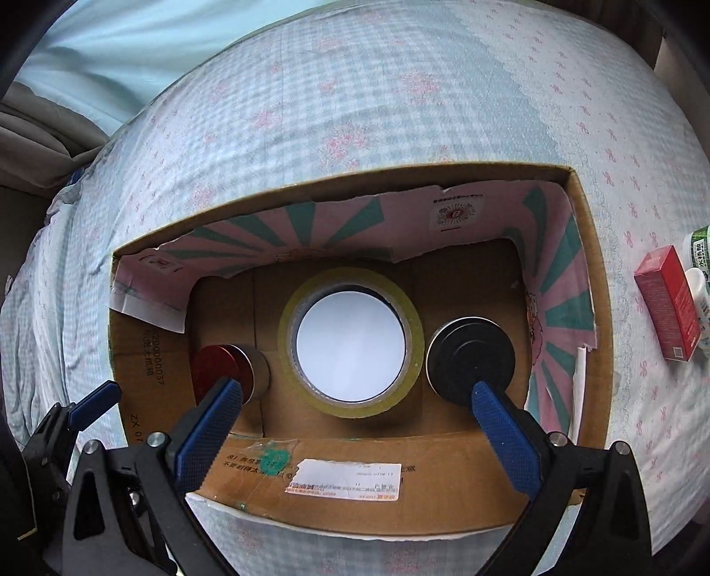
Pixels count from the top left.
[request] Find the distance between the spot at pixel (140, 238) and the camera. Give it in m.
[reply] 0.142 meters
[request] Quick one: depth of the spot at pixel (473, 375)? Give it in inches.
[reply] 5.4 inches
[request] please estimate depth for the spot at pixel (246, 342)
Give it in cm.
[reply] 22.1 centimeters
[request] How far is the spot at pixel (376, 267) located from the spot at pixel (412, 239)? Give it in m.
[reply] 0.044 meters
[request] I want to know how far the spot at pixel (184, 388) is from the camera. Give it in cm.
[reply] 21.3 centimeters
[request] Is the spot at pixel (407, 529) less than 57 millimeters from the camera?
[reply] No
